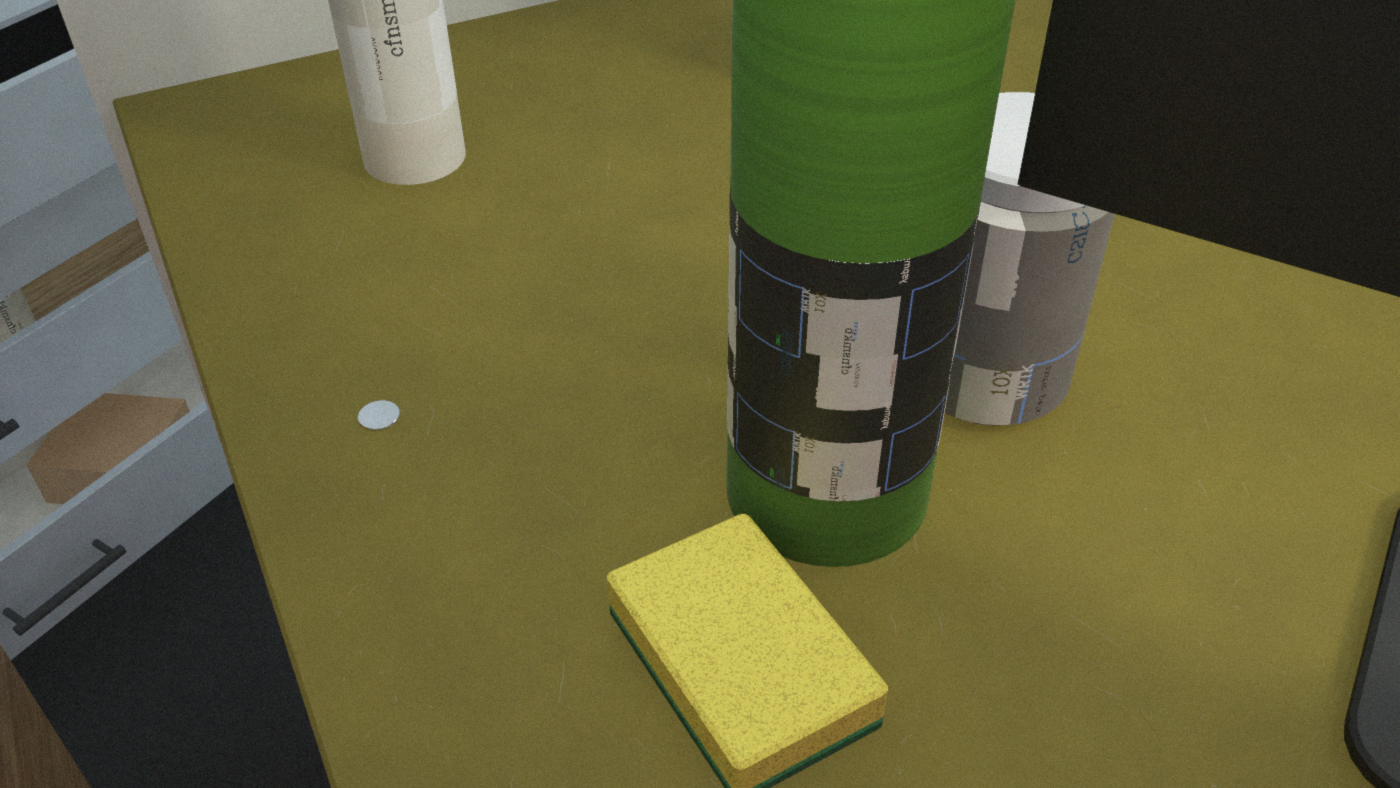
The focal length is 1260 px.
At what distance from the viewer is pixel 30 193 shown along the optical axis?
116.3 centimetres

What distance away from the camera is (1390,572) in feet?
1.650

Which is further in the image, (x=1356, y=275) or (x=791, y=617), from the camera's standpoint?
(x=791, y=617)

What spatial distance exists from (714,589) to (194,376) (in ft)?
4.115

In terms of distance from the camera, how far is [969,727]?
0.463 m

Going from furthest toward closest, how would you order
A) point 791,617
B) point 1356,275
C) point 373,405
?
point 373,405
point 791,617
point 1356,275

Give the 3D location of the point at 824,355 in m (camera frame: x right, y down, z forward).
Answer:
(0.044, -0.014, 0.443)

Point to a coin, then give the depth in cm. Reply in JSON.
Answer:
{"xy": [378, 415], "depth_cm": 58.4}

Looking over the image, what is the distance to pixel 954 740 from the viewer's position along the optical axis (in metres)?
0.459

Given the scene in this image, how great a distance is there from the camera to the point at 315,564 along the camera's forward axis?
52.2 cm

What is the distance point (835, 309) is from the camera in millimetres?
428

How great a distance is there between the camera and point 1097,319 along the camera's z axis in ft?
2.087

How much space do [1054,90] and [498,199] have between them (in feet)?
1.213

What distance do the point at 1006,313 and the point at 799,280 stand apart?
140 millimetres

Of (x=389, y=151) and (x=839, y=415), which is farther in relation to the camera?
(x=389, y=151)

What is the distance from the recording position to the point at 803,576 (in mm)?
516

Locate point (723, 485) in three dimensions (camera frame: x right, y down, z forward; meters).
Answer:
(0.010, 0.040, 0.553)

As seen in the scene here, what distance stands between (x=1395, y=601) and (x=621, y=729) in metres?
0.304
